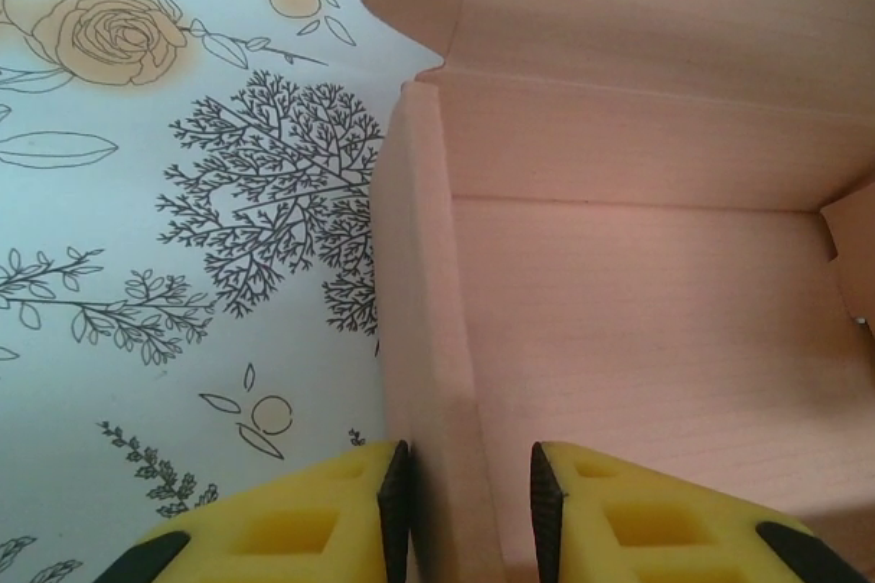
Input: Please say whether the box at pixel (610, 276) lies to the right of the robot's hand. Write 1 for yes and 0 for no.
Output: 1
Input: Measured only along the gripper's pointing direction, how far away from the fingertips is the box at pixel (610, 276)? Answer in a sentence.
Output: Projected onto the approach axis, the distance from the fingertips to the box at pixel (610, 276) comes to 5.6 centimetres.
